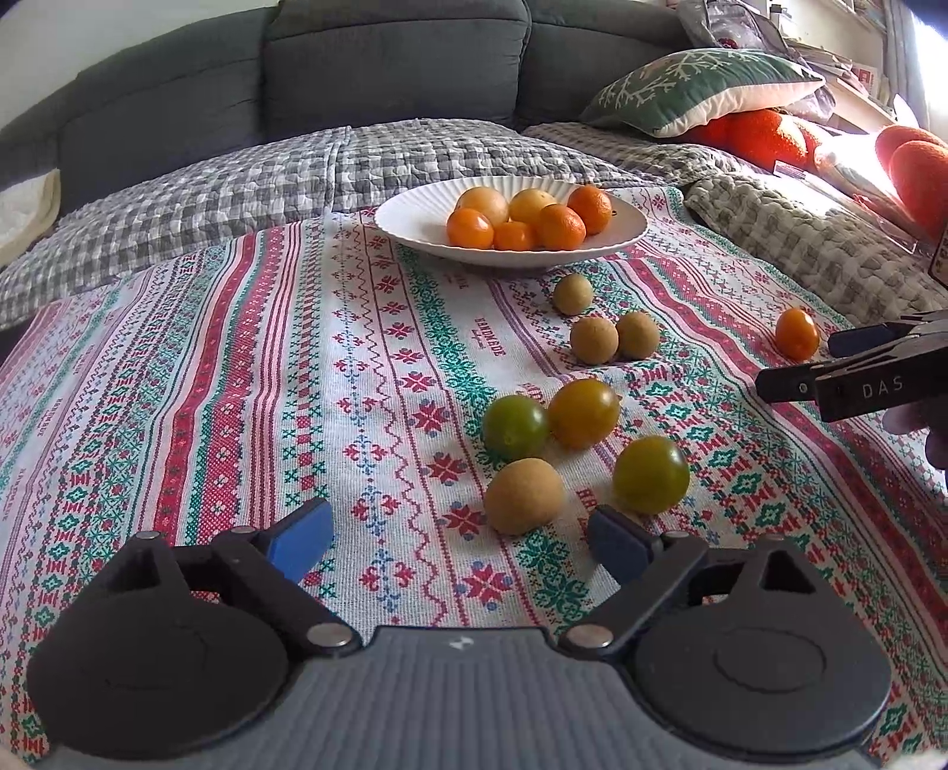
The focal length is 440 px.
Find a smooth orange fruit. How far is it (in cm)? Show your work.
Pixel: (468, 228)
Opposite edges: (446, 226), (493, 230)
Span in the image = √((493 − 446)² + (230 − 226)²) = 47 px
Physical span ≈ 3.2 cm
Depth = focal length × physical span ÷ span in the image = 440 × 3.2 ÷ 47 = 30.0 cm
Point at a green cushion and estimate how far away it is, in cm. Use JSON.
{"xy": [679, 92], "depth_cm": 46.6}
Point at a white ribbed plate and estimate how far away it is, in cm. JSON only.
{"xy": [413, 217], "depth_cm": 33.9}
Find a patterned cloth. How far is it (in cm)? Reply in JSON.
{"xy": [202, 394], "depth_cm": 21.8}
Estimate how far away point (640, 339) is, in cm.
21.9
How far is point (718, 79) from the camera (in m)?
0.435
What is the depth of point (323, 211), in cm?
41.4
